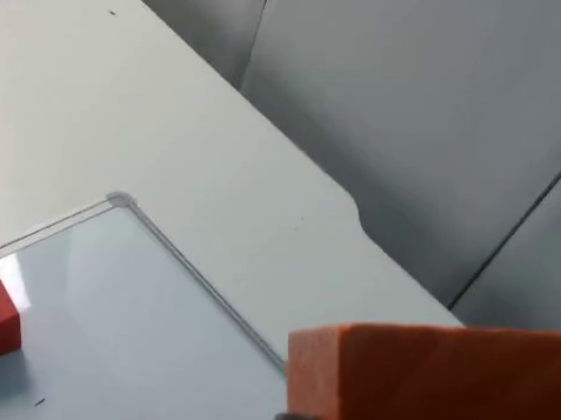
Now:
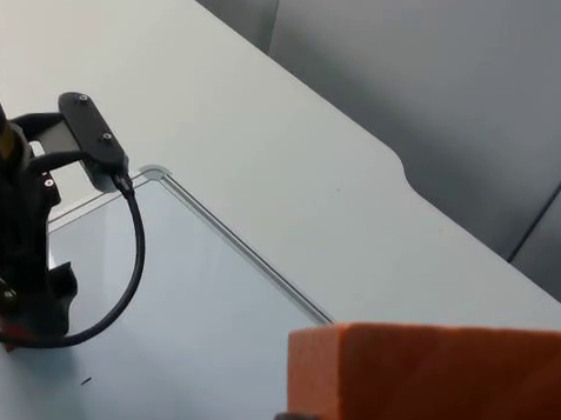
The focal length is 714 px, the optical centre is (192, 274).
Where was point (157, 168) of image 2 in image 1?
[122, 195]
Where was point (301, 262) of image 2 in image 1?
[254, 299]
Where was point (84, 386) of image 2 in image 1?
[37, 407]
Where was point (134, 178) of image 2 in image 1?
[100, 203]
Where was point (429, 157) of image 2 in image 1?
[384, 204]
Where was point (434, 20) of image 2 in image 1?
[396, 79]
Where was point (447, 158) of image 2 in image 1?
[400, 207]
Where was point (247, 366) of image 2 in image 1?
[194, 396]
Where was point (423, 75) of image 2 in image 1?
[383, 128]
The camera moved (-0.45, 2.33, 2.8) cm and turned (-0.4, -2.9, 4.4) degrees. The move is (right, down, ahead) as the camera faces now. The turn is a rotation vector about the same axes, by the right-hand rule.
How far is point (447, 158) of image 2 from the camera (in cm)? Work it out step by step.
Same point in image 1: (400, 207)
Lens distortion: small
Without the rotation = (400, 207) rotated by (0.4, 2.9, -4.4) degrees = (434, 183)
Parallax in y = 183 - 158 = 25 px
Pixels from centre = 183 - 274 = -91 px
Depth = (focal length * move down - pixels from centre * move ahead) / parallax = (714 * 2.33 - (-91) * 2.8) / 25 = (1663.62 - (-254.8)) / 25 = 1918.42 / 25 = 76.7 cm
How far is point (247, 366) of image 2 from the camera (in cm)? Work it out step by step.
Same point in image 1: (194, 396)
Lens distortion: small
Without the rotation = (194, 396) rotated by (0.4, 2.9, -4.4) degrees = (239, 389)
Parallax in y = 389 - 366 = 23 px
Pixels from centre = 389 - 274 = 115 px
Depth = (focal length * move down - pixels from centre * move ahead) / parallax = (714 * 2.33 - 115 * 2.8) / 23 = (1663.62 - 322) / 23 = 1341.62 / 23 = 58.3 cm
